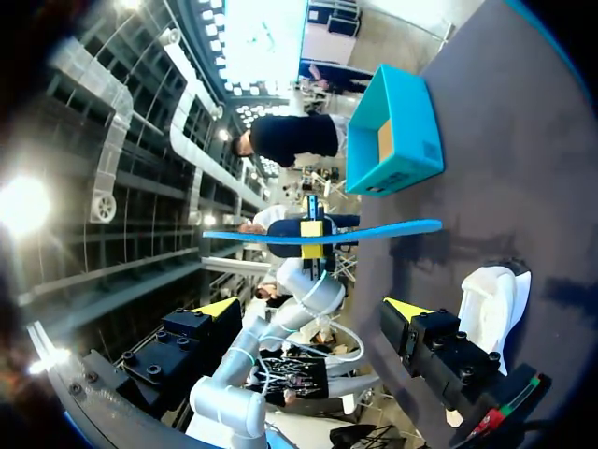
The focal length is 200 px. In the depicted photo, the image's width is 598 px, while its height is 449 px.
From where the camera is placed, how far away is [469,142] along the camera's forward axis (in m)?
0.271

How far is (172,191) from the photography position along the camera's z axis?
4.037 metres

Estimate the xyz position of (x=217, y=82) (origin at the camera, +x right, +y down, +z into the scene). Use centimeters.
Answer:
(-286.0, -443.3, 417.9)

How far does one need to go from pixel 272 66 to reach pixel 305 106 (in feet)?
17.596

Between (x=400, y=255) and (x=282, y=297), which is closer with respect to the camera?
(x=400, y=255)

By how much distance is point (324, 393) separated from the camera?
3.792ft

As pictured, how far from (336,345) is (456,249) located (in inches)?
148.32

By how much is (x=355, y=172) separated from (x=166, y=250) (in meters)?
5.241

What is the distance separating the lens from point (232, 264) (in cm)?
512.6

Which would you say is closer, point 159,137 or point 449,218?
point 449,218

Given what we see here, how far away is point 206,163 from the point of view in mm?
4813

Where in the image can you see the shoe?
(495, 298)

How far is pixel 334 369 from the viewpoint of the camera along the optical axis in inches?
53.43

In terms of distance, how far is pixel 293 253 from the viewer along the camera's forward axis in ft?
1.065

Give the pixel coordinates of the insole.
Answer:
(374, 232)

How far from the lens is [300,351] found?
311.8 cm

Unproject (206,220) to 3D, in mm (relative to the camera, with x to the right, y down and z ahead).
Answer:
(-3319, -305, 5527)

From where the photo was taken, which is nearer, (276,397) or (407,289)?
(407,289)

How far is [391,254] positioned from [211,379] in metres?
0.644
